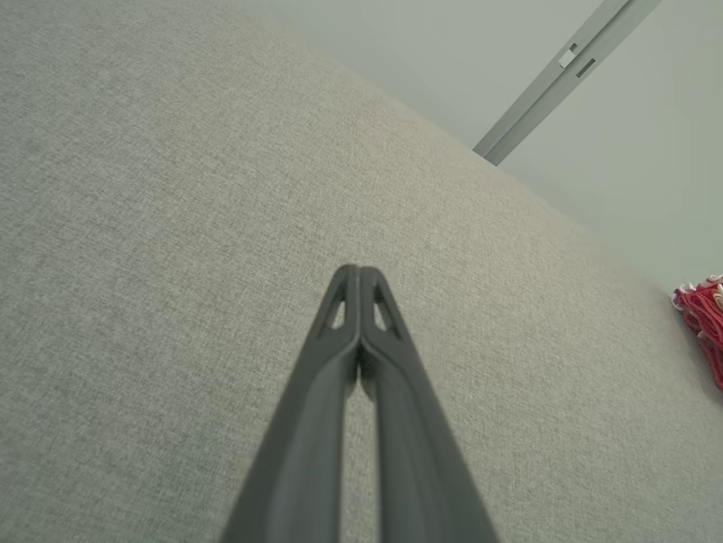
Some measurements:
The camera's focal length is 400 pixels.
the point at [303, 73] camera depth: 12.6 inches.
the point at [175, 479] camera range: 5.2 inches.
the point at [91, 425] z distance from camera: 5.0 inches.
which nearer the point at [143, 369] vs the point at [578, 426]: The point at [143, 369].
